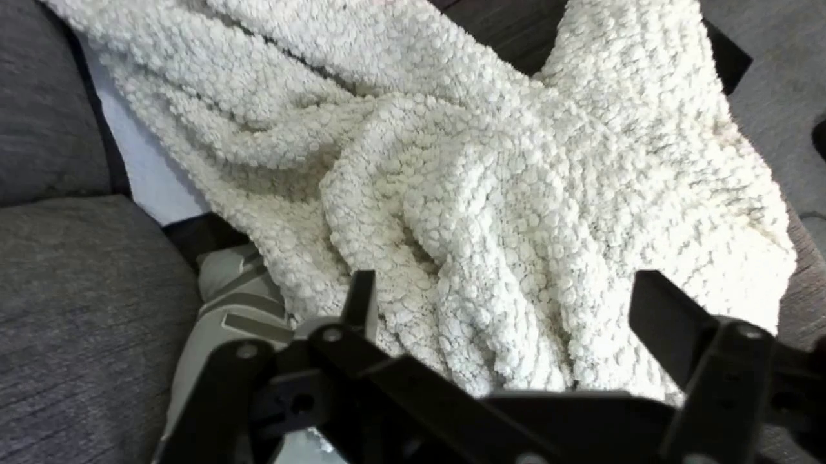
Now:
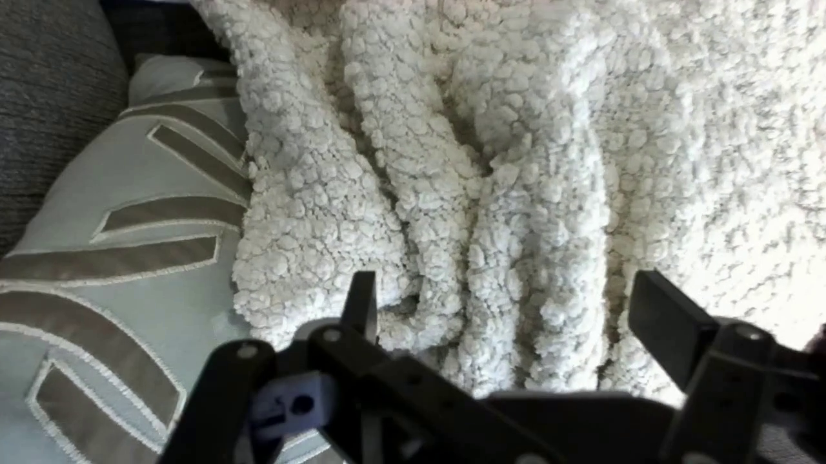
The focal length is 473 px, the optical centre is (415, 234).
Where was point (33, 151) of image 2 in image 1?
[156, 362]
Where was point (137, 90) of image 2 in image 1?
[204, 288]
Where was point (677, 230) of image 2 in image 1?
[577, 277]
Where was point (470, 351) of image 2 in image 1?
hidden
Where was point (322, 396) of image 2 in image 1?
on the gripper
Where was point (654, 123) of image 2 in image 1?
[539, 207]
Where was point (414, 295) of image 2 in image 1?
hidden
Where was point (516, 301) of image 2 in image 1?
[482, 365]
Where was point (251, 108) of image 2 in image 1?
[280, 284]
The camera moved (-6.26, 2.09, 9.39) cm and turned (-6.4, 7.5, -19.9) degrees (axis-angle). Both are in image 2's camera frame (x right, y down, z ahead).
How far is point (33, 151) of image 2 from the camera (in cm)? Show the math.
Same point in image 1: (156, 362)
Lens distortion: small
Without the rotation = (156, 362) rotated by (6.4, -7.5, 19.9) degrees = (52, 203)
Disparity in y = 203 - 151 = 52 px
Pixels from centre = 203 - 234 = -31 px
Depth = (focal length * move down - pixels from centre * move ahead) / disparity = (473 * 2.09 - (-31) * 9.39) / 52 = (988.57 - (-291.09)) / 52 = 1279.66 / 52 = 24.6 cm
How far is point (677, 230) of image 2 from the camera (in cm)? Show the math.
Same point in image 1: (577, 277)
Lens distortion: small
Without the rotation = (577, 277) rotated by (6.4, -7.5, 19.9) degrees = (496, 264)
Disparity in x = 496 - 677 = -181 px
Pixels from centre = 496 - 415 = 81 px
Depth = (focal length * move right - pixels from centre * move ahead) / disparity = (473 * (-6.26) - 81 * 9.39) / (-181) = (-2960.98 - 760.59) / (-181) = -3721.57 / (-181) = 20.6 cm
